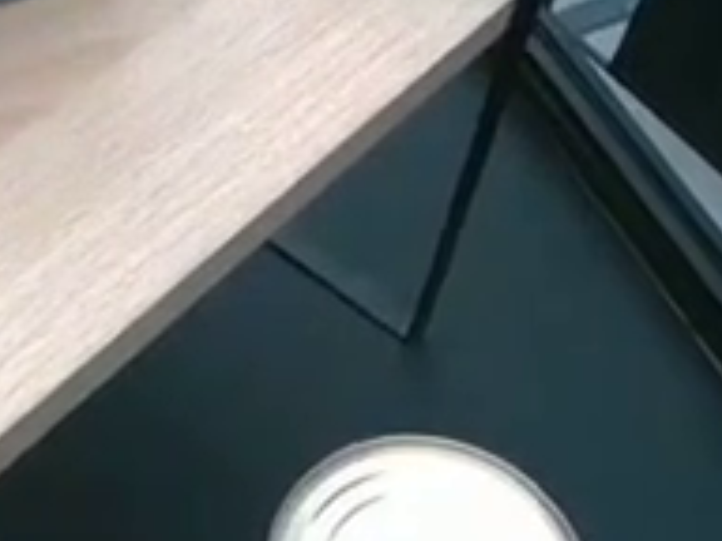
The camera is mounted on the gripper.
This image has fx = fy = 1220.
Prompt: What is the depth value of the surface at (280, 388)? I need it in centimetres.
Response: I'd say 39.0 cm.

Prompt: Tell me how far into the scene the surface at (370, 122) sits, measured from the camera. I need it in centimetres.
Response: It's about 26.1 cm away.

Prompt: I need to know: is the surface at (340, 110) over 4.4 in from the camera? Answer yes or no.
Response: yes

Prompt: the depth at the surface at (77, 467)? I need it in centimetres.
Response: Close to 35.8 cm.

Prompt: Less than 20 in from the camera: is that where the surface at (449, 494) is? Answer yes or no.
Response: yes

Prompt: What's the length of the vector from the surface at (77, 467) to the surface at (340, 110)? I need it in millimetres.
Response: Approximately 158 mm.

